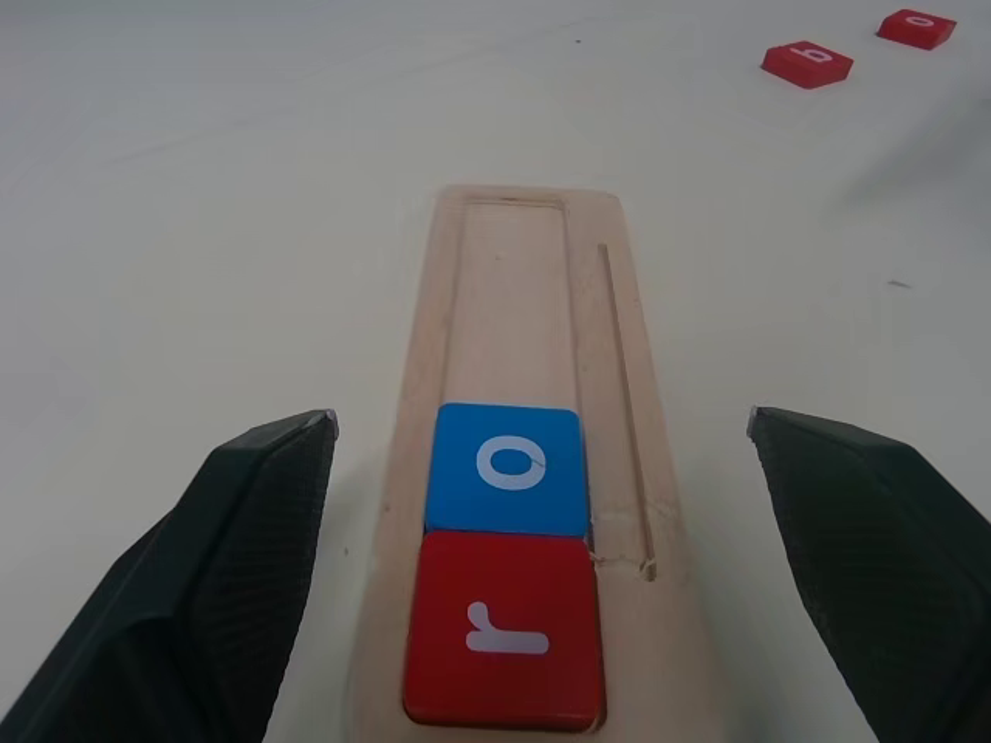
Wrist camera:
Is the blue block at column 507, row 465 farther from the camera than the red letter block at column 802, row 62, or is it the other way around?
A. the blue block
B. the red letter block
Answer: B
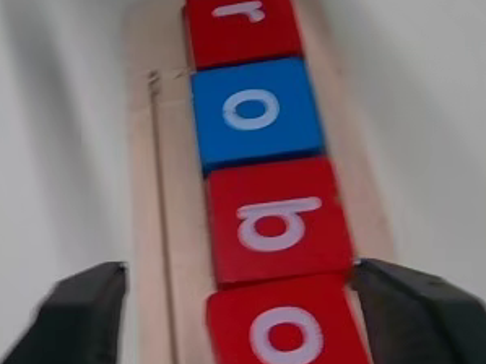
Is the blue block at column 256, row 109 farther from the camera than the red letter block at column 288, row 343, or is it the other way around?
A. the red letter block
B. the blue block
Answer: B
